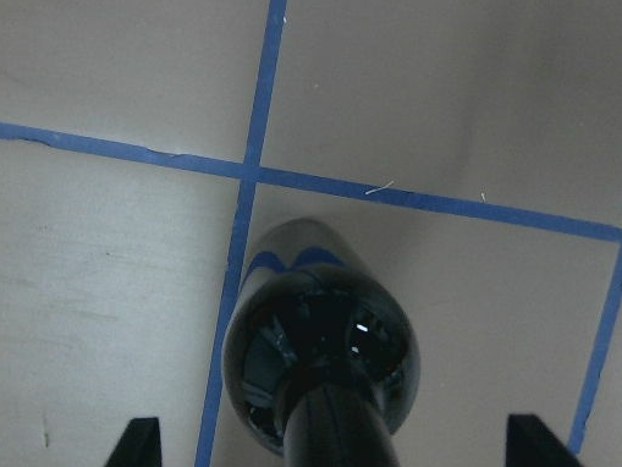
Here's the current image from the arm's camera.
Question: In this picture, how far from the camera is the spot at (252, 17), in mm? A rough figure will do.
Answer: 330

Question: Estimate how far the spot at (482, 284) lies from the spot at (552, 374) in the physical scene. Report lengths in mm. A rough figure will do.
Answer: 79

Question: Is distance camera to the spot at (298, 225) smaller than 700 millimeters?
Answer: yep

